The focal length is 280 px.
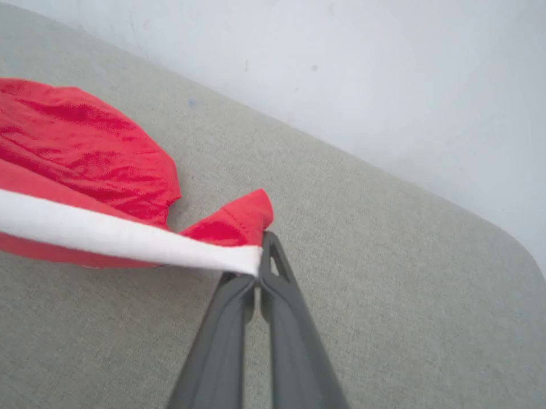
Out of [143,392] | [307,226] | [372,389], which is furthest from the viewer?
[307,226]

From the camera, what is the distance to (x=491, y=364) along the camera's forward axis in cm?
25.2

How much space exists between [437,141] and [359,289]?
0.365 m

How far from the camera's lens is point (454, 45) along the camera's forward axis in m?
0.416

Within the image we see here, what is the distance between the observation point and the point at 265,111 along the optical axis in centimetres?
59.5

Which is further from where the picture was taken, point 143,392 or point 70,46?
point 70,46

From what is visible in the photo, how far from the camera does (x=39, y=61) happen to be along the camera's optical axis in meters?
0.356

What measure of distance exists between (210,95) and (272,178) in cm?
19.4

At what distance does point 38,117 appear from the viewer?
255 millimetres

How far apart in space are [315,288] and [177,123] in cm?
25.6

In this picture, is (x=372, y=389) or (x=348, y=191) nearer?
(x=372, y=389)

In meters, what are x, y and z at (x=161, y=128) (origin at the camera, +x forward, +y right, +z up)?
(0.334, -0.133, 0.091)

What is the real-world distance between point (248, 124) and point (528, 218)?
0.529m

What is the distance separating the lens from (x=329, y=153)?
42.0 centimetres

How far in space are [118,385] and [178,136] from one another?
26.0 cm

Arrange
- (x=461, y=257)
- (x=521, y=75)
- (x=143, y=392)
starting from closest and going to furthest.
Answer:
(x=143, y=392) → (x=461, y=257) → (x=521, y=75)

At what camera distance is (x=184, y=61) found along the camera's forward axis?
1.960 ft

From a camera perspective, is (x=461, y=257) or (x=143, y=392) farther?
(x=461, y=257)

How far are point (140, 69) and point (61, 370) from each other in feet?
1.346

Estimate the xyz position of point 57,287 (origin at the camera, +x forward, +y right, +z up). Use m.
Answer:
(0.189, -0.157, -0.060)

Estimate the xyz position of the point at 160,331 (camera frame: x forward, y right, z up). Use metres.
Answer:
(0.190, -0.081, -0.091)

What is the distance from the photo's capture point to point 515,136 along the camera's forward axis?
0.449 metres

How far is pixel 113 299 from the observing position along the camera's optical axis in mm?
196
